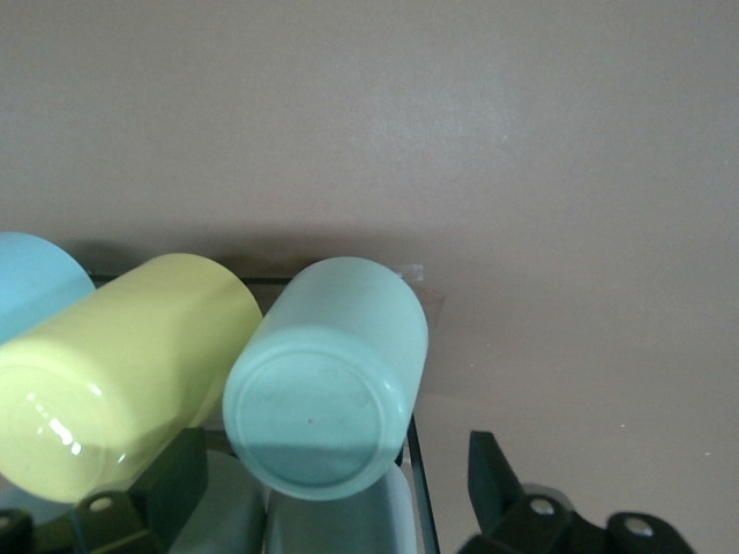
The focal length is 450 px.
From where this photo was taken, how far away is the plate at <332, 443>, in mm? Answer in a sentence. This image doesn't seem to have a plate in it.
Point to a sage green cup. <326, 375>
